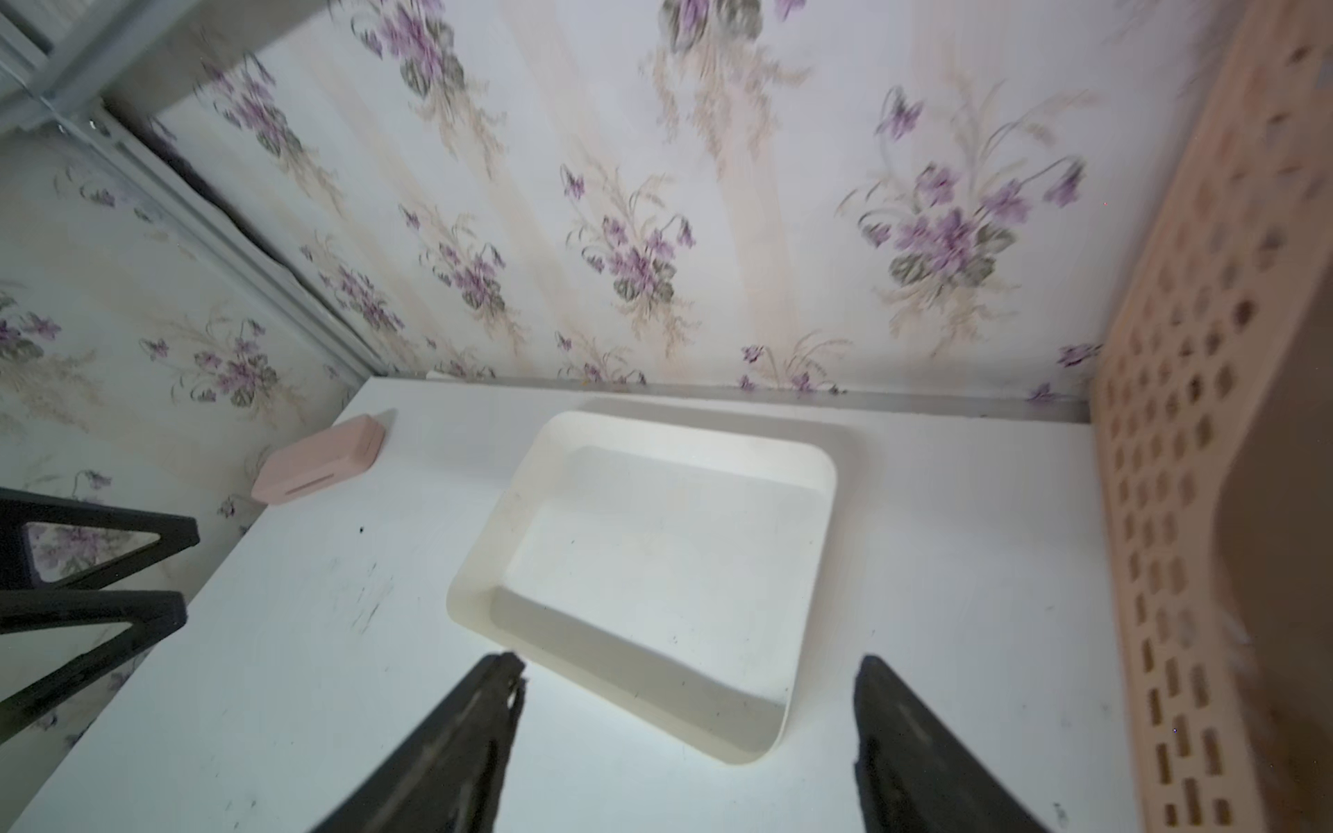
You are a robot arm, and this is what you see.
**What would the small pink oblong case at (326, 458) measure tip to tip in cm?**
17.1 cm or so.

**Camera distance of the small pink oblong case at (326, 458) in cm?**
Maybe 56.0 cm.

